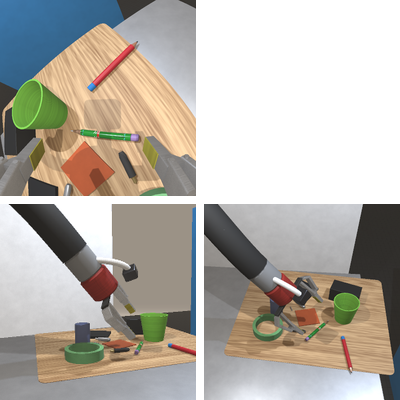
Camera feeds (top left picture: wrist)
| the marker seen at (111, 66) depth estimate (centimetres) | 22 |
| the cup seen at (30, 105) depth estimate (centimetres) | 22 |
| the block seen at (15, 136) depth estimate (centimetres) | 20 |
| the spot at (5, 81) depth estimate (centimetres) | 50 |
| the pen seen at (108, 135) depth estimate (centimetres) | 18 |
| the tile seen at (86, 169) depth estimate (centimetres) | 18 |
